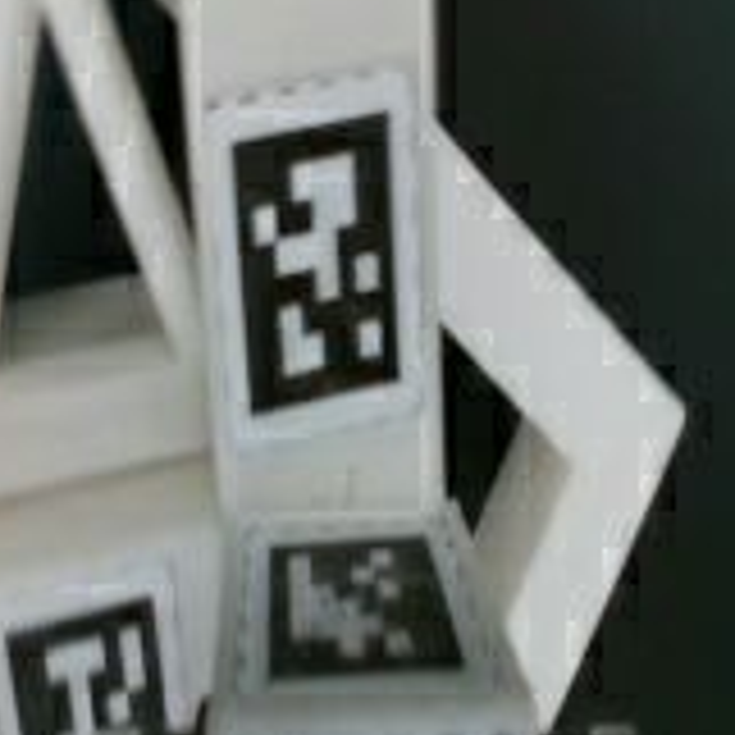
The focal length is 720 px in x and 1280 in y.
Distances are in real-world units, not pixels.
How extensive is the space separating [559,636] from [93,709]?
0.122 metres

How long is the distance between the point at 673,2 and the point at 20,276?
0.560 feet

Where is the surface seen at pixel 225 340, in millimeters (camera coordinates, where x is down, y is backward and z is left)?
(-2, -88, 18)

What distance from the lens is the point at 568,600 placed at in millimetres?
180

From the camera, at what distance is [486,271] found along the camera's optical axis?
0.539ft

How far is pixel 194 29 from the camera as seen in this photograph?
8.4 cm

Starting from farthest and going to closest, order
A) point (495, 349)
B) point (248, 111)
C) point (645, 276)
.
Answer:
point (645, 276) > point (495, 349) > point (248, 111)

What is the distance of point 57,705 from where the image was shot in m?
0.093

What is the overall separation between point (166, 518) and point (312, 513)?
20mm

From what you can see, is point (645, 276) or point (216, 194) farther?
point (645, 276)

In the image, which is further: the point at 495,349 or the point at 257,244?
the point at 495,349

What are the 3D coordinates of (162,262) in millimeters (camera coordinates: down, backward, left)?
(-8, -96, 28)

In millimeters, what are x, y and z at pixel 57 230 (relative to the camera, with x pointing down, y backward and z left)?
(-19, -178, 78)

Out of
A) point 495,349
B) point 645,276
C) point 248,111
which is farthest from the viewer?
point 645,276

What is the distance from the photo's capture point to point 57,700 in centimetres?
9.3

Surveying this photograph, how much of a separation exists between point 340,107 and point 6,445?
0.053 meters

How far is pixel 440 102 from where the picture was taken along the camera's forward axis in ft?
0.611

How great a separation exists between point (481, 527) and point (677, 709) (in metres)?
0.074

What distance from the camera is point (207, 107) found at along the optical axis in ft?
0.278

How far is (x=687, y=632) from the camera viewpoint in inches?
8.76

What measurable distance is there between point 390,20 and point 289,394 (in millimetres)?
28

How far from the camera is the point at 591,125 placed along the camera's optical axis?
19.3 cm

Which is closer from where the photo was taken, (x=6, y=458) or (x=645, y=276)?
(x=6, y=458)
